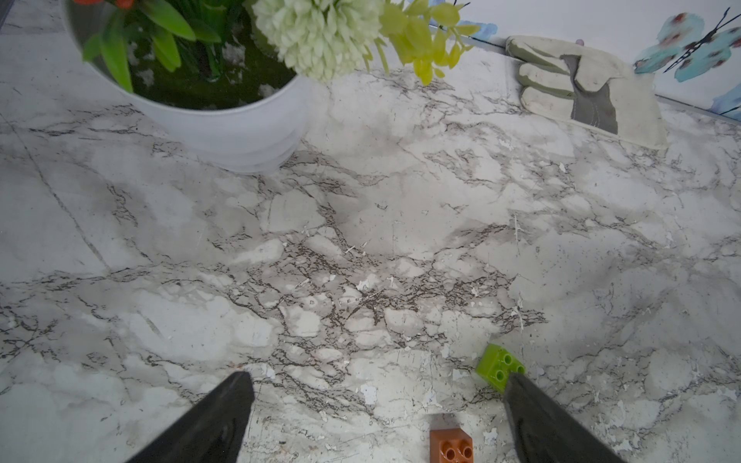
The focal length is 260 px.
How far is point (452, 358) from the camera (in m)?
0.252
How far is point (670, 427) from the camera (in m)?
0.287
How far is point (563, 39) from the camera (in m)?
0.366
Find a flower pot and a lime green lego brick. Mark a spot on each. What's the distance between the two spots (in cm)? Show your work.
Flower pot: pixel (245, 139), depth ≈ 16.4 cm
Lime green lego brick: pixel (498, 364), depth ≈ 24.3 cm
Difference across the image ≈ 25.9 cm
Depth difference = 24.3 − 16.4 = 7.9 cm
Straight-line distance = √(difference across the image² + depth difference²) = √(25.9² + 7.9²) = 27.1 cm
